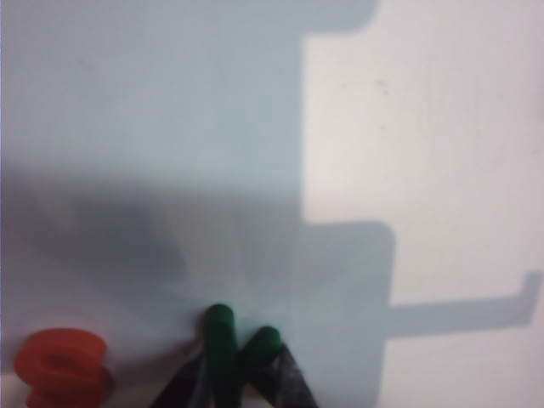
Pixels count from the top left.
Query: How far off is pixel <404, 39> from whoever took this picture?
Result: 0.074 meters
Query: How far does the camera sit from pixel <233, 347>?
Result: 0.087 meters
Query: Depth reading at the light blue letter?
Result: I'd need a view that shows the light blue letter, and this one doesn't.
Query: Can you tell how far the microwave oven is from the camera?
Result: I can't find the microwave oven in this picture.
